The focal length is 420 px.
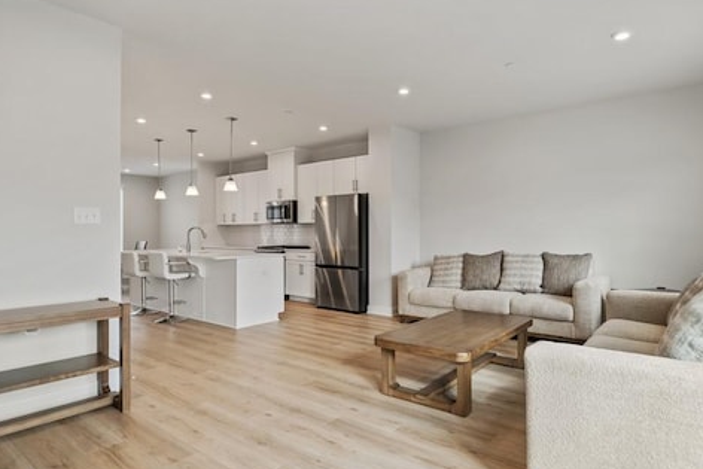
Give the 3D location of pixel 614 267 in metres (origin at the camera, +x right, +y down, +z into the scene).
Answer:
(2.98, 0.37, 4.59)

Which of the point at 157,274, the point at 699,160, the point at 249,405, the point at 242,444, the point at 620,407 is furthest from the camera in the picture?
the point at 157,274

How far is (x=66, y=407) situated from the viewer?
2.77 metres

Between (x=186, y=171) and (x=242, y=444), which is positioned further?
(x=186, y=171)

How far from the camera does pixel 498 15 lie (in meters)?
2.83

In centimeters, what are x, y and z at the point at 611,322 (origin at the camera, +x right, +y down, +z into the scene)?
(202, 68, 316)

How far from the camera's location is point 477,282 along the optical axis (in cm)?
512

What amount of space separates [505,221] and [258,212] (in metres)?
4.60

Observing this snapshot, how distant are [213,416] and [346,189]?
168 inches

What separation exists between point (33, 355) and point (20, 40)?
1.96 m

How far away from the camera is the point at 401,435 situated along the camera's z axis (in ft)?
7.86

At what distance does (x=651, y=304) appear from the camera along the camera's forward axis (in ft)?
11.1

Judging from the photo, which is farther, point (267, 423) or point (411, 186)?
point (411, 186)

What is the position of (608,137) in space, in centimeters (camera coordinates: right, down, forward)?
(292, -110, 462)

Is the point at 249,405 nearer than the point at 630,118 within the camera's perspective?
Yes

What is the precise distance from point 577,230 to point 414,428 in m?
3.50

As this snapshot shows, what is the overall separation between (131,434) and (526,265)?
4.19 metres

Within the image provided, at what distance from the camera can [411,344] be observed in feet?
9.11

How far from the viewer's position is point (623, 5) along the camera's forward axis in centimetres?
265

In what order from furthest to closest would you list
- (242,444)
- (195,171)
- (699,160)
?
(195,171), (699,160), (242,444)

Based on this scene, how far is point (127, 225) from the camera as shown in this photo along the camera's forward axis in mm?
10542

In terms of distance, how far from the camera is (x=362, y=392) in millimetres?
3036

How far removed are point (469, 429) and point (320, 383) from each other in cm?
122
